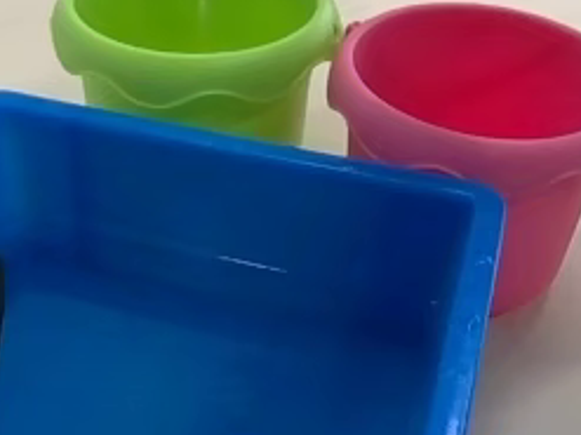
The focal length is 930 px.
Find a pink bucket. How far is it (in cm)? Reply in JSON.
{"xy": [492, 95], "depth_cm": 40.0}
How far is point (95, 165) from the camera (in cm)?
33.4
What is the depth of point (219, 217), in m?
0.33
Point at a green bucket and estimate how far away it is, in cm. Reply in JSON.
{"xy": [231, 67], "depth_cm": 34.4}
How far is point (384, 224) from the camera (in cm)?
31.2
